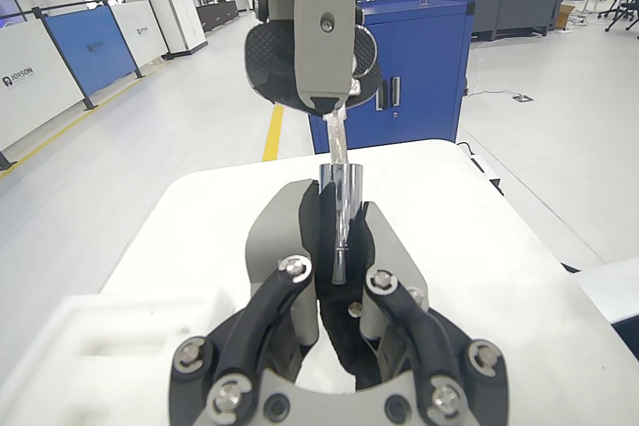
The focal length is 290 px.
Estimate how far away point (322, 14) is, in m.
0.099
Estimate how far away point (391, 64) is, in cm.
102.5
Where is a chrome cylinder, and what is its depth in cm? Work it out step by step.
Location: (347, 176)
Edge pixels: (339, 284), (341, 164)
Size in pixels = sqrt((341 - 339)^2 + (284 - 164)^2) = 120 px
Real size ≈ 4.8 cm
Depth = focal length * real size / size in pixels = 290 * 4.8 / 120 = 11.6 cm
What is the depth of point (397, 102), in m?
1.118
